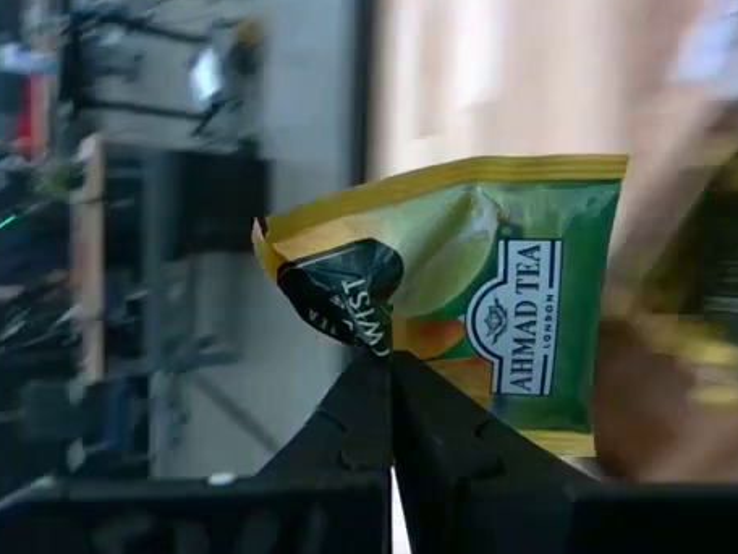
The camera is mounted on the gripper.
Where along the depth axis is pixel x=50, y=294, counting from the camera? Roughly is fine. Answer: The camera is 3345 millimetres from pixel x=50, y=294.
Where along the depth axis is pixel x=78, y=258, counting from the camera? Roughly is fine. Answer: The camera is 2700 millimetres from pixel x=78, y=258.
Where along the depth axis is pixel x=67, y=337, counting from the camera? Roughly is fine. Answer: The camera is 3473 millimetres from pixel x=67, y=337.
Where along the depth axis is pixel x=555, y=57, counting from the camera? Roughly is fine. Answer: The camera is 301 millimetres from pixel x=555, y=57.
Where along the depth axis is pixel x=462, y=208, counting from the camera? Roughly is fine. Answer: The camera is 100 millimetres from pixel x=462, y=208.
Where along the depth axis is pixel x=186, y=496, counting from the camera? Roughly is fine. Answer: The camera is 35 millimetres from pixel x=186, y=496.
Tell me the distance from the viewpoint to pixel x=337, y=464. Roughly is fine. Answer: Around 61 millimetres.
